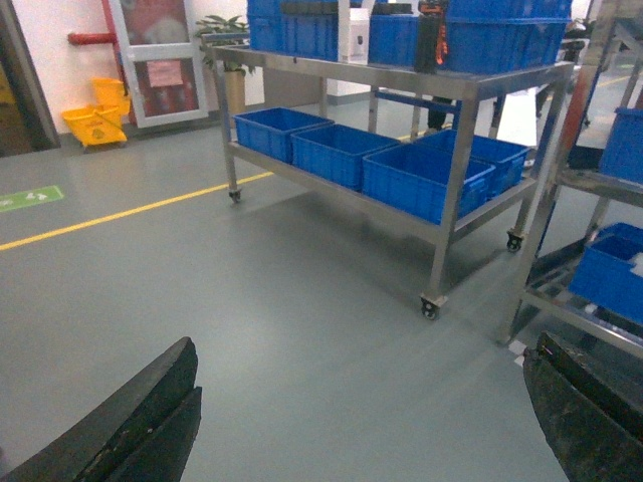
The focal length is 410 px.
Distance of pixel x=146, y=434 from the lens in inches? Roughly 3.0 in.
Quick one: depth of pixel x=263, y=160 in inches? Approximately 82.7 in.
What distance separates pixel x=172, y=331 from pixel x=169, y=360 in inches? 62.7 in or so.
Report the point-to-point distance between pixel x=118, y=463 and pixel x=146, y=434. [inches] ~0.3 in
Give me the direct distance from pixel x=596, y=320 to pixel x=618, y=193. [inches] Looks like 15.9 in.
